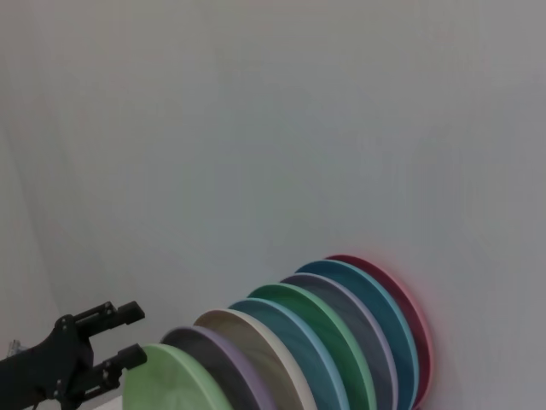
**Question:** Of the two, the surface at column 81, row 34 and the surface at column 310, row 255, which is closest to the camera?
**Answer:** surface at column 310, row 255

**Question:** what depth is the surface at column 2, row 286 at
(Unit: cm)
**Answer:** 127.7

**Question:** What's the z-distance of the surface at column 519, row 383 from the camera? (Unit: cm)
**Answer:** 47.6

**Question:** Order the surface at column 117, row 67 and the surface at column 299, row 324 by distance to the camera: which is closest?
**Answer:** surface at column 299, row 324

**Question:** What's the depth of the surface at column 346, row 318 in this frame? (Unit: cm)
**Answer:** 48.9

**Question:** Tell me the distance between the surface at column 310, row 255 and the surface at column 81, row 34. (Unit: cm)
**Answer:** 62.3

